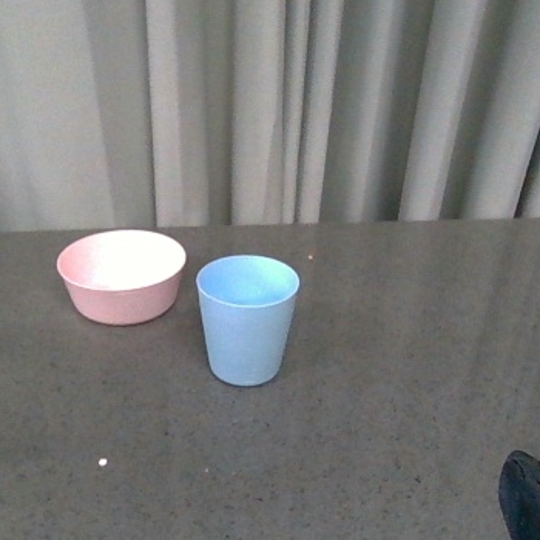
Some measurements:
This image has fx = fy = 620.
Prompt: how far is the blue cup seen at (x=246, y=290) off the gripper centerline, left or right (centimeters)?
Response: 3.4 centimeters to the right

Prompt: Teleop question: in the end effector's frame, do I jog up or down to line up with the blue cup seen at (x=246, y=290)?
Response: down

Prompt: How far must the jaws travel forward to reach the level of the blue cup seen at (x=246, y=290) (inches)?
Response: 15.0 inches

